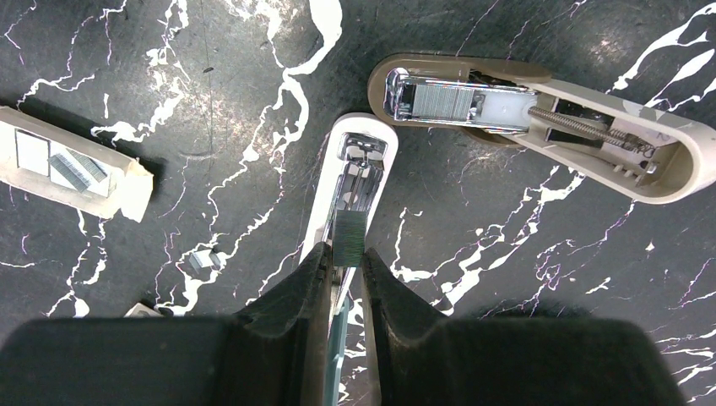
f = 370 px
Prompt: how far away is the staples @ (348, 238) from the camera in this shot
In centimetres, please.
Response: 14.7cm.

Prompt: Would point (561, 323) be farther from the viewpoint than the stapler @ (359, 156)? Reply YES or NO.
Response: NO.

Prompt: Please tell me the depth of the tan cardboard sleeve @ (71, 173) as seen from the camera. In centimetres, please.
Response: 16.4cm.

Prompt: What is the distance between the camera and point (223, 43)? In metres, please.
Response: 0.142m.

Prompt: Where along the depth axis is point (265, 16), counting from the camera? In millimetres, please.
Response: 137mm.

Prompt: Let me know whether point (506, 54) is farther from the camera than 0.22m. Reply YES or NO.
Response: NO.

